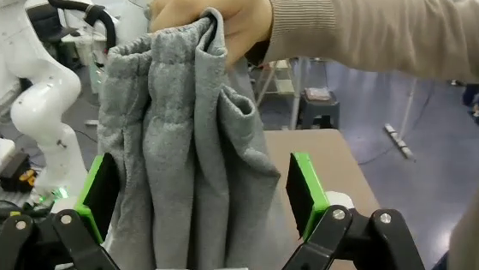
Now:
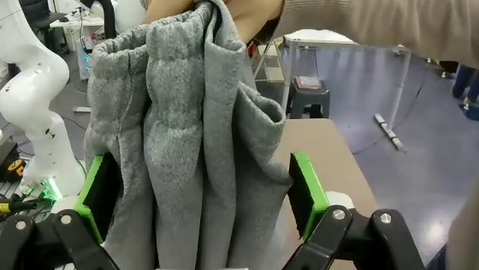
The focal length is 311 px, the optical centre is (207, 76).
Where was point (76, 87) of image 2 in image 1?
[88, 100]
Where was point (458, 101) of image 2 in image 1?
[467, 108]
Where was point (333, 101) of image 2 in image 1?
[343, 112]
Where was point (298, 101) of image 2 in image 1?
[309, 112]
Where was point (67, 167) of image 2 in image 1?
[77, 177]
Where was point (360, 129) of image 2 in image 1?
[370, 139]
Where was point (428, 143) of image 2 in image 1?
[439, 152]
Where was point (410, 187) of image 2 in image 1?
[421, 196]
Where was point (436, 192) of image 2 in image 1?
[446, 200]
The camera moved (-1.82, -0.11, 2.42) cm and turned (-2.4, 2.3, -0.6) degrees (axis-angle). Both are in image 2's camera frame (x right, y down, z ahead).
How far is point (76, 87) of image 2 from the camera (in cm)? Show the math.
In image 1: (88, 100)
Lens distortion: too large to triangulate
Depth by eye ≈ 307.1 cm
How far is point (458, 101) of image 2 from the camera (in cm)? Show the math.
In image 1: (467, 108)
Lens distortion: too large to triangulate
Depth by eye ≈ 263.1 cm
